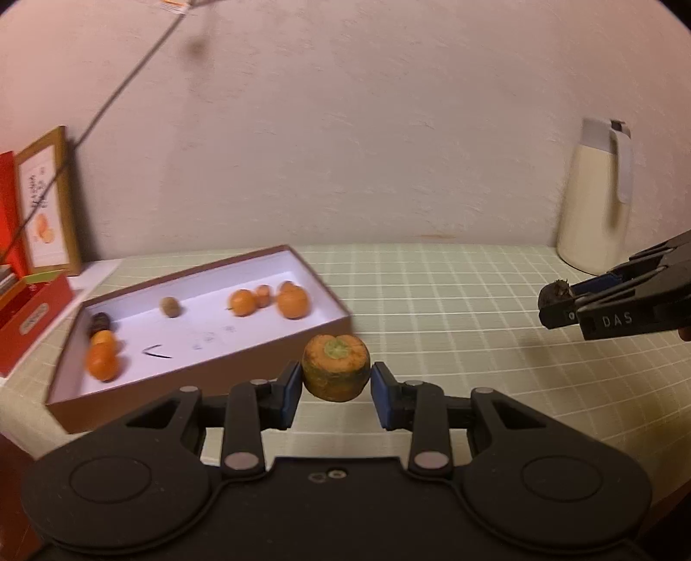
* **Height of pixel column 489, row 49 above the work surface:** 0.356 m
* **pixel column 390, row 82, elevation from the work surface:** 0.278 m
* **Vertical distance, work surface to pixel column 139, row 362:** 0.000 m
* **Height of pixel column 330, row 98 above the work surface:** 0.251 m
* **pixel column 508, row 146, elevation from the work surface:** 0.180 m
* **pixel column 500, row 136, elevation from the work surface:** 0.197 m
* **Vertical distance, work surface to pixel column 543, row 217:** 0.054 m
